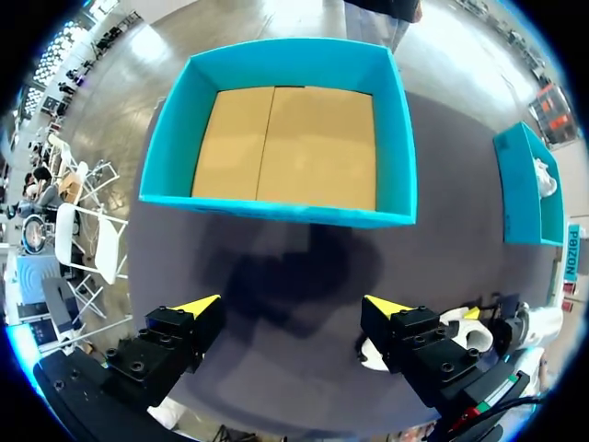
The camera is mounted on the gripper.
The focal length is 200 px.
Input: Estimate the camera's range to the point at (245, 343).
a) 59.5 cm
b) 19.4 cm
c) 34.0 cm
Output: c
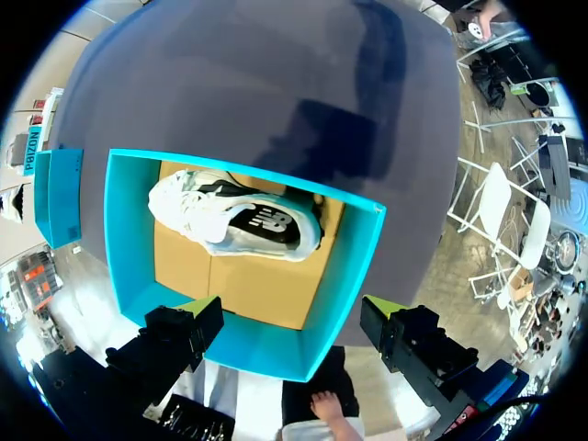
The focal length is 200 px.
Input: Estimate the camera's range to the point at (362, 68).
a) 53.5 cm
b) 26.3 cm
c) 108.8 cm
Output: b
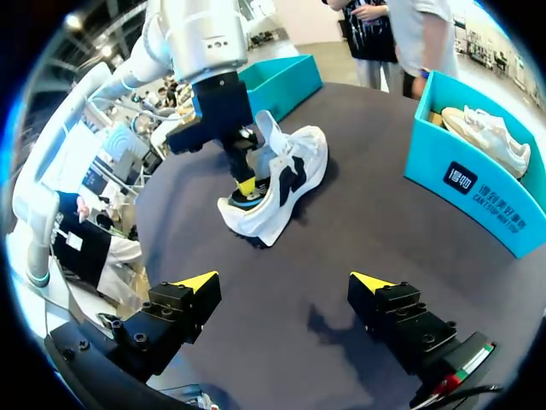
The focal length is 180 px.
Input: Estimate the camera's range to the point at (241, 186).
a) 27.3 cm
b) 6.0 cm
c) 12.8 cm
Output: a
